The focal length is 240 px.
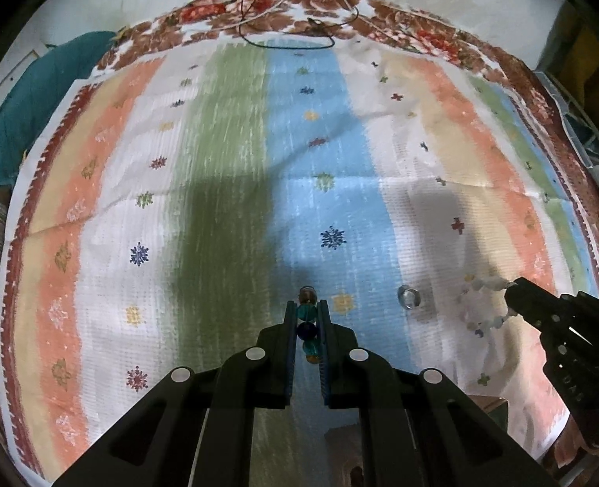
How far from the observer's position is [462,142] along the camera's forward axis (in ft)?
0.94

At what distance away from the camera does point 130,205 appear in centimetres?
21.0

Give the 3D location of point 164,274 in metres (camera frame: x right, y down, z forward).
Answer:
(-0.121, 0.027, 0.189)

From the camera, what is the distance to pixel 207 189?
0.741ft

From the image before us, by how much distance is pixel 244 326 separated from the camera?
0.18m

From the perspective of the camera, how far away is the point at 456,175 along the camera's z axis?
0.25m

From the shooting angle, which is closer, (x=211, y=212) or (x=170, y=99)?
(x=211, y=212)

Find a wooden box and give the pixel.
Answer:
(349, 458)

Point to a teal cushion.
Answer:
(36, 94)

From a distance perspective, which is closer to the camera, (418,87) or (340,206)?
(340,206)

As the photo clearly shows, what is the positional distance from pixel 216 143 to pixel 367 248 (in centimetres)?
20.0

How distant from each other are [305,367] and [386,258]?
11.8cm

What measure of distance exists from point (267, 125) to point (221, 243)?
15.5 cm

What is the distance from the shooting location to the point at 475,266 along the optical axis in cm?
20.9

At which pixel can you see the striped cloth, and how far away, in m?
[224, 156], 0.242 m

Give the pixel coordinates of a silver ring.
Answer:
(408, 296)

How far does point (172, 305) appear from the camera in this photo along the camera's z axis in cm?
18.0

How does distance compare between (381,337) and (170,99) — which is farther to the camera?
(170,99)

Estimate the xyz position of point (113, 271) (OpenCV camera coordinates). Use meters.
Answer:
(-0.183, 0.026, 0.183)

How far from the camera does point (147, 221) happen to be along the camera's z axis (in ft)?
0.67

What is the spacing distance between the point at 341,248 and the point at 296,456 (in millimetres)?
186
